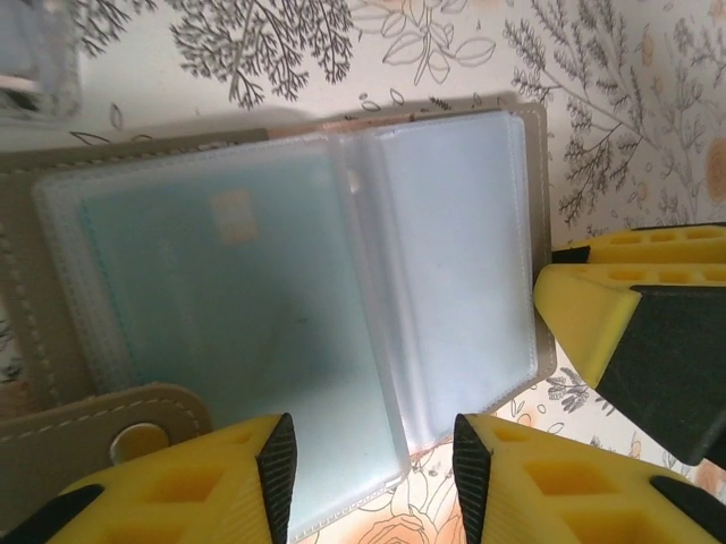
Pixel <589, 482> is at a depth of 6.6 centimeters.
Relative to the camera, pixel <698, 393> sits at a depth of 12.1 centimeters.
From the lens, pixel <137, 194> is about 9.0 centimeters away.
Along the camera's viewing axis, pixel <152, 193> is 9.1 centimeters out.
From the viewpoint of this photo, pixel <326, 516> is 11.8 centimeters away.
